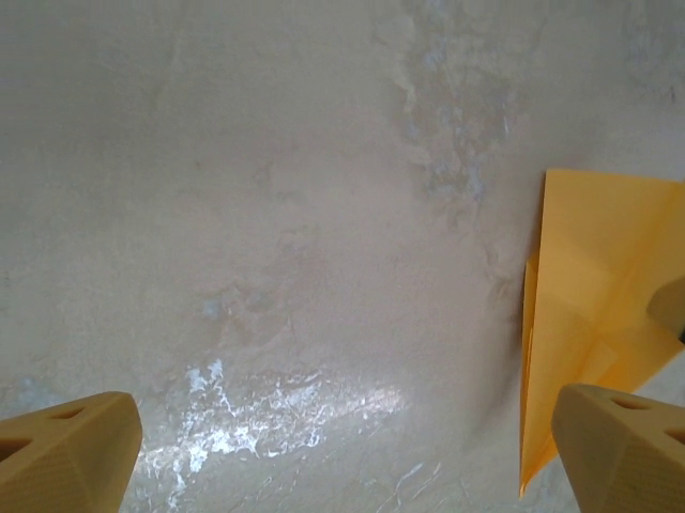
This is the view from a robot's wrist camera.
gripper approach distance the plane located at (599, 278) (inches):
6.0
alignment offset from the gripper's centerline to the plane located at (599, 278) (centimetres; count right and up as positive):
[15.8, -5.2]
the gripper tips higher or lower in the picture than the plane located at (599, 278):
lower
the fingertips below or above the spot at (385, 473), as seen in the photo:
above
